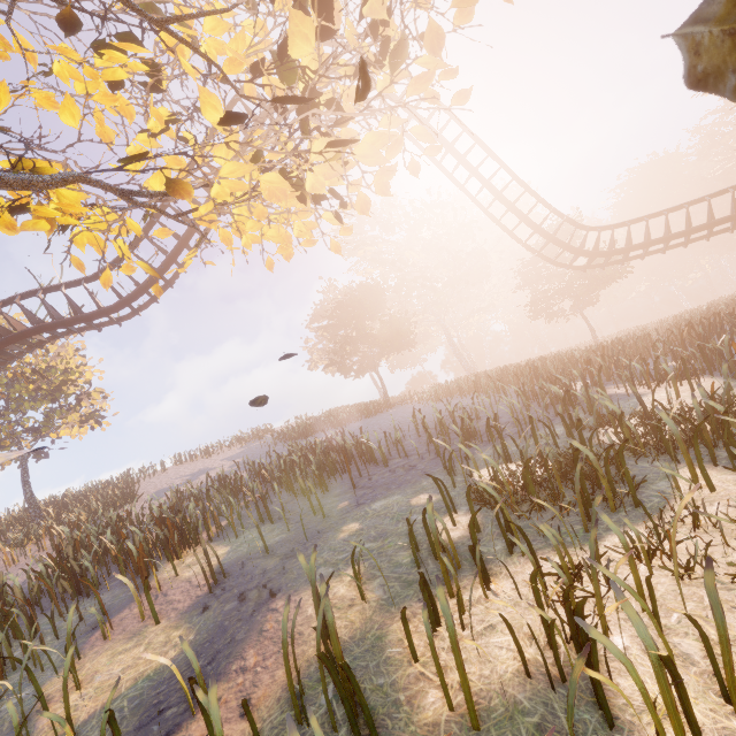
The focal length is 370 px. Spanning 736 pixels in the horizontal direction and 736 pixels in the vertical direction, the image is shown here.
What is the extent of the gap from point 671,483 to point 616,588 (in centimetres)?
323

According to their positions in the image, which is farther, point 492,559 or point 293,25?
point 492,559

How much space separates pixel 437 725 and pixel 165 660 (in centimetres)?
278

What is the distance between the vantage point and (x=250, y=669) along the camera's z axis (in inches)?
164

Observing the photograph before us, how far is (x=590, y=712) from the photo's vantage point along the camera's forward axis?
2.55 meters

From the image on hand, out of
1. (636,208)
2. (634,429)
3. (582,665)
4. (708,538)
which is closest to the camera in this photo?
(582,665)

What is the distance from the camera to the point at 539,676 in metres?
2.94

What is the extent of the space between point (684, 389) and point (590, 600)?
785cm

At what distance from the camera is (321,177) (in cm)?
526

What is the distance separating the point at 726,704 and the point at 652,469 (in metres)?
3.94

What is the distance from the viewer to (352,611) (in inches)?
181

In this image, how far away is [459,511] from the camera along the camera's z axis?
21.1 ft

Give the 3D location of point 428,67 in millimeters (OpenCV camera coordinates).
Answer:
(945, -4708, 5762)

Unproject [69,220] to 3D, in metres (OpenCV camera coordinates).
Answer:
(-4.12, -2.04, 5.09)

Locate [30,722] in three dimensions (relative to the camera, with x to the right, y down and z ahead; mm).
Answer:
(-4174, 4387, 4551)

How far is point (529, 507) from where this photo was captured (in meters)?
5.38

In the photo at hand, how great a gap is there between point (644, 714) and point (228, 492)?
1204cm

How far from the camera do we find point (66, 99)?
584cm

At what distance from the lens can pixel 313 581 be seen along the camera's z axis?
4086 millimetres

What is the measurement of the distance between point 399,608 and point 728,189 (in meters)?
24.6

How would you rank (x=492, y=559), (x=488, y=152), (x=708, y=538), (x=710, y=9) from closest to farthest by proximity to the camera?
1. (x=710, y=9)
2. (x=708, y=538)
3. (x=492, y=559)
4. (x=488, y=152)

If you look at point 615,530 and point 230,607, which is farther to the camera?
point 230,607

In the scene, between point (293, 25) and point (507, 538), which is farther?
point (507, 538)
